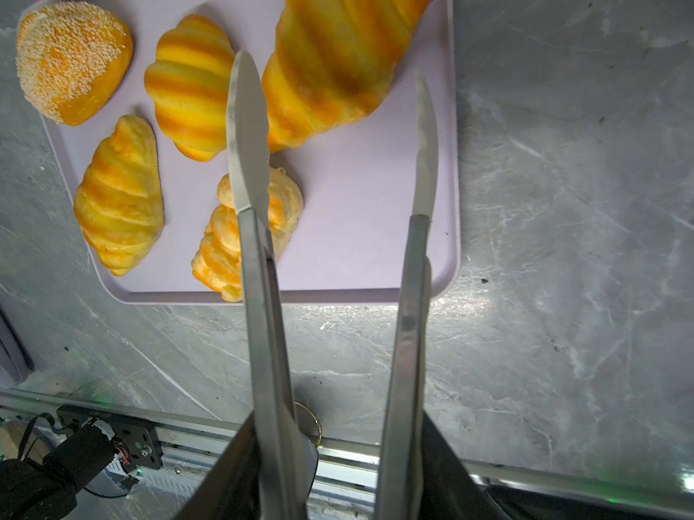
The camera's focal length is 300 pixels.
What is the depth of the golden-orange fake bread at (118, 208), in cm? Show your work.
Real size ~ 12.3 cm
Opposite edges: (110, 136), (126, 273)
Size in pixels = sqrt((126 - 110)**2 + (273 - 136)**2) = 138 px
Depth = focal length * real size / size in pixels = 300 * 12.3 / 138 = 26.7 cm
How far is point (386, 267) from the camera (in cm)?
23.7
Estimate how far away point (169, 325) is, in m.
0.342
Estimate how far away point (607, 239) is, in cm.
18.9
